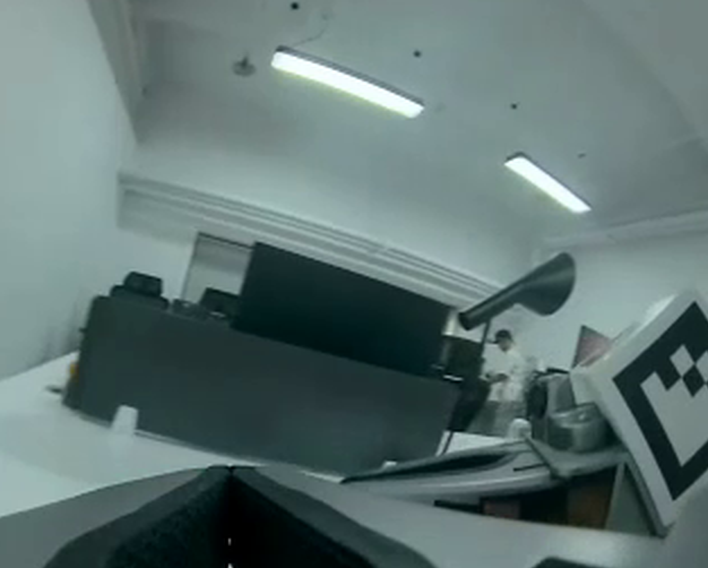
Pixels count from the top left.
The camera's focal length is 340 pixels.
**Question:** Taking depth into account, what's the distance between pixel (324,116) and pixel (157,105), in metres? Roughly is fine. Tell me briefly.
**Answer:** In the real scene, pixel (324,116) and pixel (157,105) are separated by 1.9 meters, point to point.

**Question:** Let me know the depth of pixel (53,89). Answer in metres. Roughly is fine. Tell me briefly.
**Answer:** Along the camera's viewing axis, pixel (53,89) is 1.2 meters out.

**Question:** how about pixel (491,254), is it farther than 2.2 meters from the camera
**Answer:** Yep

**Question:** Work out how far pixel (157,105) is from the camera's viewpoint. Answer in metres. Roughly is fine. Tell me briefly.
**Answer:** Relative to the camera, pixel (157,105) sits at a depth of 3.1 meters.

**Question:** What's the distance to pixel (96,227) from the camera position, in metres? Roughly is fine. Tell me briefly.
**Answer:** Pixel (96,227) is at a depth of 2.3 meters.

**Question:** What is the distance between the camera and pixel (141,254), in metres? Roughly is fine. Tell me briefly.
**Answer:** The z-distance from the camera to pixel (141,254) is 3.1 meters.

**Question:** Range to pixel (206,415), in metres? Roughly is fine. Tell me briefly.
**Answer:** From where the picture was taken, pixel (206,415) is about 0.6 meters away.

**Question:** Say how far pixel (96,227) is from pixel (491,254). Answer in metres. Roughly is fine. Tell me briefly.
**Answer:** Between pixel (96,227) and pixel (491,254), the distance is 4.5 meters.

